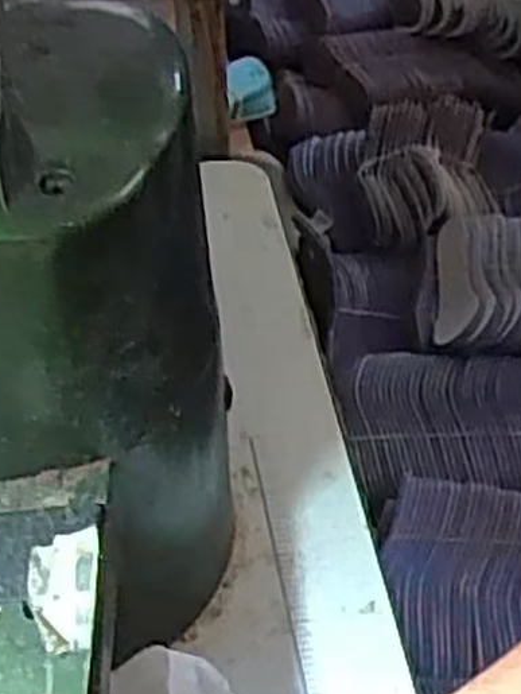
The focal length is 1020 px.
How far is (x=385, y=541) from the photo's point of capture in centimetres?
118.1

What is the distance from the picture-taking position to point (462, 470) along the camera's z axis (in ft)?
4.15

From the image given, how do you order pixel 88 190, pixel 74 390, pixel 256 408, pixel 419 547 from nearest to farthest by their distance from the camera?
pixel 88 190 → pixel 74 390 → pixel 256 408 → pixel 419 547

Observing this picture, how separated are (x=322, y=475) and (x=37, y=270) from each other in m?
0.35

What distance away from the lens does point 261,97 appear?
1379 mm

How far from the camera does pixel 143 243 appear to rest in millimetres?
416

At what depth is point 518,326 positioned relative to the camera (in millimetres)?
1425

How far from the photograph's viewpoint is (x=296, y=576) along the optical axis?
24.71 inches

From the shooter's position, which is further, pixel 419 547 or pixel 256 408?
pixel 419 547

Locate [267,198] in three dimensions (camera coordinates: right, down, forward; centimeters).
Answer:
(0.5, -12.3, 89.6)

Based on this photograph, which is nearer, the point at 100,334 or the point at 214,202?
the point at 100,334

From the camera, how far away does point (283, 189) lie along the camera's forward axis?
166.7cm

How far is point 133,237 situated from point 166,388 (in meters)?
0.08

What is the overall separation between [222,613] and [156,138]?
31.2 centimetres

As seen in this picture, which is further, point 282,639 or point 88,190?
point 282,639

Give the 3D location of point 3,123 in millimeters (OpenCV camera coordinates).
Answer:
(-96, -81, 392)

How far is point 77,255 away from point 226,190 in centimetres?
49.8

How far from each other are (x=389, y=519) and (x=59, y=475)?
81.5cm

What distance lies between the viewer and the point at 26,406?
1.393 ft

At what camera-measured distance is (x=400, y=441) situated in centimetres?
130.9

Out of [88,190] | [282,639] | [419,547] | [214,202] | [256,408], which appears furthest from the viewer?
[419,547]

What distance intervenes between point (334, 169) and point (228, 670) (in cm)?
126.2

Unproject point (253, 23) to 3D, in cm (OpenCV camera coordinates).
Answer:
(-1.6, -64.5, 219.3)
